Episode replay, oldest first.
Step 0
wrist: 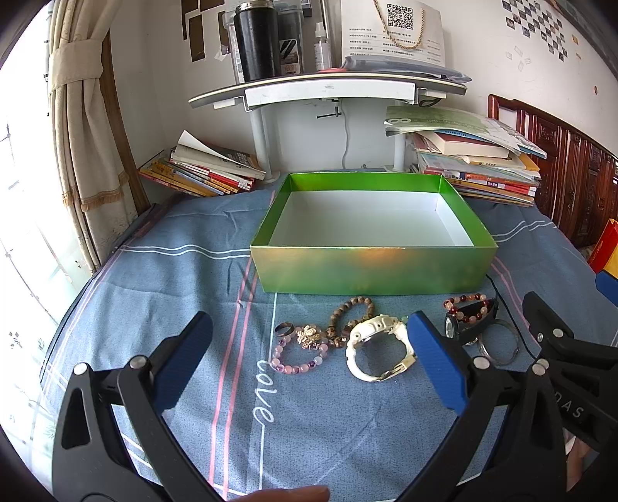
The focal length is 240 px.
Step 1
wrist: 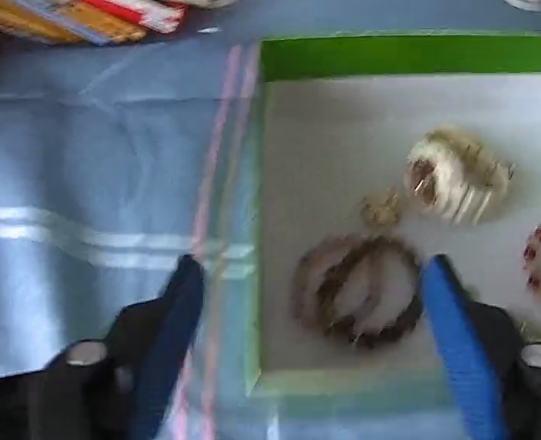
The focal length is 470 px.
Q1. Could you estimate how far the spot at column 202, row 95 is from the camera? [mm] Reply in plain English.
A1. Depth: 348 millimeters.

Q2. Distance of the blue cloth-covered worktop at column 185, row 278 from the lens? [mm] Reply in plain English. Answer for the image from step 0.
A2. Its depth is about 313 millimeters.

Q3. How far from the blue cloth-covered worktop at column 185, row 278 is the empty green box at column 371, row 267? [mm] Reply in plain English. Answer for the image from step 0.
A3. My estimate is 256 millimeters.

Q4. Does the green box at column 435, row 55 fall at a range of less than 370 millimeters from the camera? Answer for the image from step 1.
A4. yep

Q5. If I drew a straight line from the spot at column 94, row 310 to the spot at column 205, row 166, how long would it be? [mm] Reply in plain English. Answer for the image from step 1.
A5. My estimate is 119 millimeters.

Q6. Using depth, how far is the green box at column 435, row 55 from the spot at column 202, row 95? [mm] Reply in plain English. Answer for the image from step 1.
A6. Around 174 millimeters.

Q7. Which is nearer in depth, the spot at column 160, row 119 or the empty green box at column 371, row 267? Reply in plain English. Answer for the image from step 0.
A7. The closer one is the empty green box at column 371, row 267.

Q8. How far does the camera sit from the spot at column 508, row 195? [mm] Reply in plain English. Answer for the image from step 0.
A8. The camera is 379 millimeters from the spot at column 508, row 195.

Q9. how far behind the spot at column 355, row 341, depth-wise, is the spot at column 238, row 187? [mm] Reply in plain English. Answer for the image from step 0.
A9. Something like 325 millimeters.

